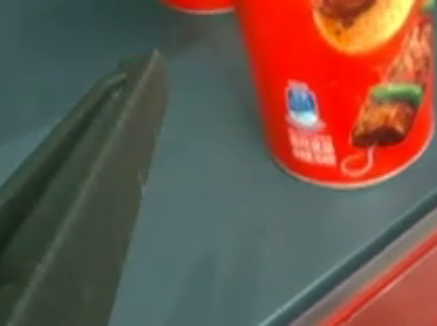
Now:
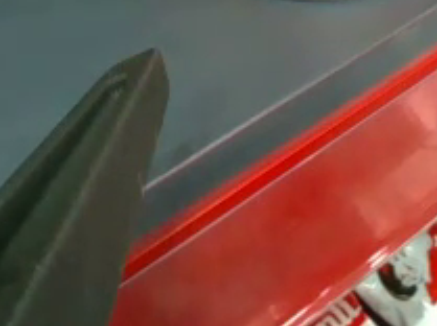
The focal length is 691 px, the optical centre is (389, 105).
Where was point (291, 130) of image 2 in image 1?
[322, 311]
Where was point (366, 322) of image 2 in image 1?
out of view
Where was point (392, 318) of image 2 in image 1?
out of view
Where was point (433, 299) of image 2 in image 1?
out of view
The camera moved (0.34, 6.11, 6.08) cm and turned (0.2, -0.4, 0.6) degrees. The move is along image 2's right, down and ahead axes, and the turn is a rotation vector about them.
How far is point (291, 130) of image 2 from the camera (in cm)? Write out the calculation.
In image 1: (322, 311)
Lens distortion: small
Without the rotation = (322, 311) rotated by (-0.2, 0.4, -0.6) degrees = (329, 314)
Shift in y = 314 - 130 = 184 px
Pixels from centre = 314 - 105 = 209 px
Depth = (focal length * move down - pixels from centre * move ahead) / shift = (691 * 6.11 - 209 * 6.08) / 184 = (4222.01 - 1270.72) / 184 = 2951.29 / 184 = 16.0 cm
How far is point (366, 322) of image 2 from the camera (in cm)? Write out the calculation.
In image 1: out of view, so can't triangulate
Depth by eye: about 51.9 cm
